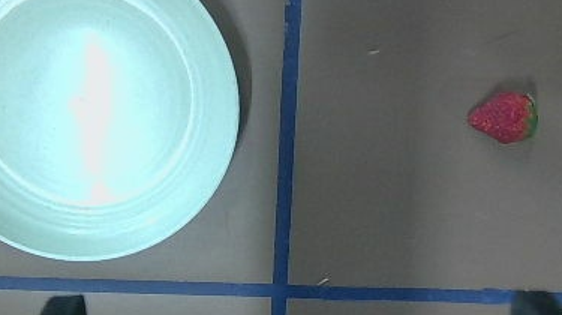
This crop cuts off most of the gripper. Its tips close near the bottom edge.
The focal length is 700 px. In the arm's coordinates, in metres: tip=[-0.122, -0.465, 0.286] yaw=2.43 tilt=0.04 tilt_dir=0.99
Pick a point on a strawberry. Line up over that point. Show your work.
Strawberry: pixel (507, 117)
Going straight down, the gripper lands at: (273, 89)
Offset right in the picture ≈ 0.136 m
Offset up in the picture ≈ -0.014 m
Picture right, in the arm's axes = (cos(yaw), sin(yaw)) = (cos(2.43), sin(2.43)) = (-0.757, 0.653)
Picture up, in the arm's axes = (-sin(yaw), cos(yaw)) = (-0.653, -0.757)
Move = offset right · picture right + offset up · picture up = 0.136 · (-0.757, 0.653) + (-0.014) · (-0.653, -0.757) = (-0.094, 0.099) m
Goal = tip + move = (-0.122, -0.465) + (-0.094, 0.099) = (-0.216, -0.366) m
Distance to move = √((-0.094)² + 0.099²) = 0.137 m
Lined up before the move (within 0.02 m)? 0.137 ≥ 0.02, so no
